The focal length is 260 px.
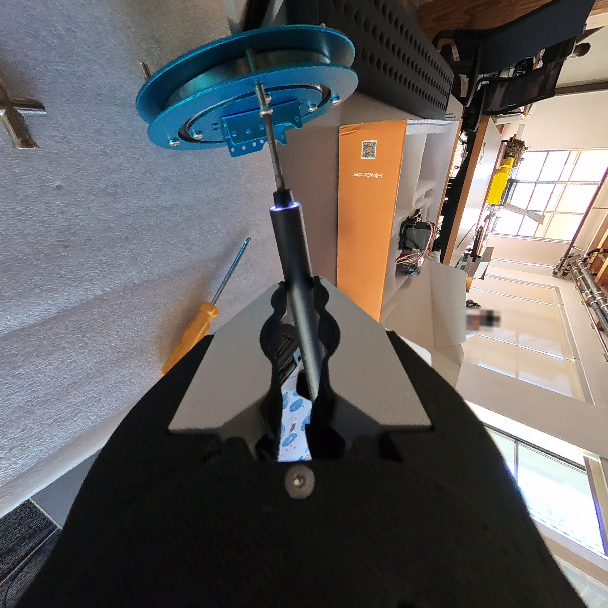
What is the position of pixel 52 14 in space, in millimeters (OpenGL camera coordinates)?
(-116, 134, -118)

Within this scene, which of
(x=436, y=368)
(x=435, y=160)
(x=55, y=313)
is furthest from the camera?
(x=436, y=368)

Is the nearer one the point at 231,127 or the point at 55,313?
the point at 231,127

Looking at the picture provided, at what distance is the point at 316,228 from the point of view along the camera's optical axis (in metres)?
0.350

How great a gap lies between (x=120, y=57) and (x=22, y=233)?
10.9cm

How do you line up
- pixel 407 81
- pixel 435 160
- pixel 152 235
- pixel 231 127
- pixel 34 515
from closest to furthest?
pixel 231 127, pixel 152 235, pixel 407 81, pixel 435 160, pixel 34 515

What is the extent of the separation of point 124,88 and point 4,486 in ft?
0.793

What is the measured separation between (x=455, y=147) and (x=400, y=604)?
0.673 meters

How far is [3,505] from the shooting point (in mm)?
152

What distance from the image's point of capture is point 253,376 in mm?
77

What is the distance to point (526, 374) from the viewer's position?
4.400 metres

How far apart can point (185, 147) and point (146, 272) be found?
8.8cm

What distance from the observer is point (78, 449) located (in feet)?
0.583

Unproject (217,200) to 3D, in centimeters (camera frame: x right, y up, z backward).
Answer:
(-7.2, 8.7, -21.3)

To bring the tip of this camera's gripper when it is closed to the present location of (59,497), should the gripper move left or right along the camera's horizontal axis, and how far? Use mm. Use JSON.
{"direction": "left", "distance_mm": 172}

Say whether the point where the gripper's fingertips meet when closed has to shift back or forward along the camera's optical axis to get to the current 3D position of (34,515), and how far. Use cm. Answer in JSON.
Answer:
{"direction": "forward", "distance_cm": 64.5}

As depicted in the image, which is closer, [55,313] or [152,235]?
[55,313]

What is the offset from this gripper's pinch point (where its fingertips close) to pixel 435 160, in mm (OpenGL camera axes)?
(277, 286, -379)

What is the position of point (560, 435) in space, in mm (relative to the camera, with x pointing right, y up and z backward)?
(3397, -1739, -3381)

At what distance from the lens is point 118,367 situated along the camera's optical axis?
184 millimetres

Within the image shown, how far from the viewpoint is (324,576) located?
1.55 inches

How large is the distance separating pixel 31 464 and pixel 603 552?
457.2 centimetres

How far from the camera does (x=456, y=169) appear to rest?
127.3cm

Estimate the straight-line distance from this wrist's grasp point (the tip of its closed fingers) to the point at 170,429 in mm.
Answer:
105

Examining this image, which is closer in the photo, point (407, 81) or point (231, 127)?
point (231, 127)

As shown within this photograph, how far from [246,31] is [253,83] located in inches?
0.70

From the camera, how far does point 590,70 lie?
189.83 inches
